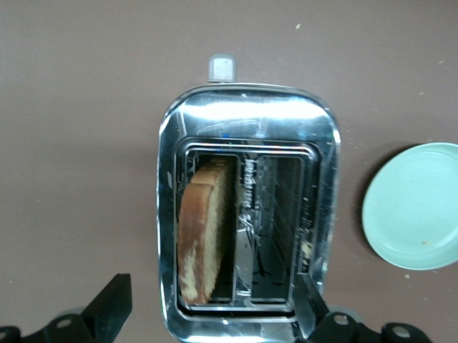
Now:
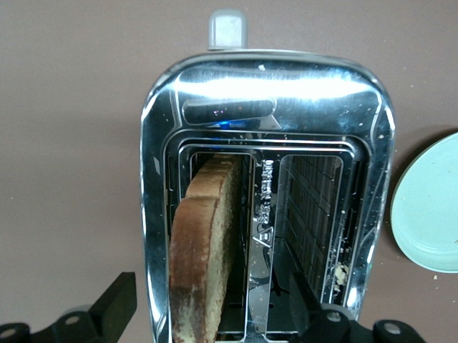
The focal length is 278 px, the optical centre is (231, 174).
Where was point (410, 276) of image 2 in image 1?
[385, 275]
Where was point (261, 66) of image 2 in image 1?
[243, 94]
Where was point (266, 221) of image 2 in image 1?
[248, 205]
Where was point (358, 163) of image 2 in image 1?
[314, 163]
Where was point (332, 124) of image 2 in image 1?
[294, 134]
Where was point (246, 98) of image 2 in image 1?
[233, 116]
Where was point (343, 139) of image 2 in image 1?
[303, 145]
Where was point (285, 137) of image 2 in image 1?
[261, 143]
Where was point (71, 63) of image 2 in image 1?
[96, 89]
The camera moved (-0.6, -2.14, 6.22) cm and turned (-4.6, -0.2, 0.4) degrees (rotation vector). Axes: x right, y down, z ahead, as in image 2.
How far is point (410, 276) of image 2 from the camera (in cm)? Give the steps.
Same point in image 1: (385, 275)
Lens distortion: small
Corrected for the turn = (385, 275) rotated by (4.6, 0.2, -0.4) degrees = (383, 250)
Disparity in x = 383 - 410 = -27 px
Pixels from centre = 383 - 231 = 152 px
Depth = (focal length · move right - pixels from centre · move ahead) / disparity = (278 · (-0.6) - 152 · 6.22) / (-27) = (-166.8 - 945.44) / (-27) = -1112.24 / (-27) = 41.2 cm
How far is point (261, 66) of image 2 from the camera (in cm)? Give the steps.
Same point in image 1: (243, 94)
Lens distortion: small
Corrected for the turn = (243, 94) rotated by (4.6, 0.2, -0.4) degrees = (244, 69)
Disparity in x = 244 - 261 = -17 px
Pixels from centre = 244 - 231 = 13 px
Depth = (focal length · move right - pixels from centre · move ahead) / disparity = (278 · (-0.6) - 13 · 6.22) / (-17) = (-166.8 - 80.86) / (-17) = -247.66 / (-17) = 14.6 cm
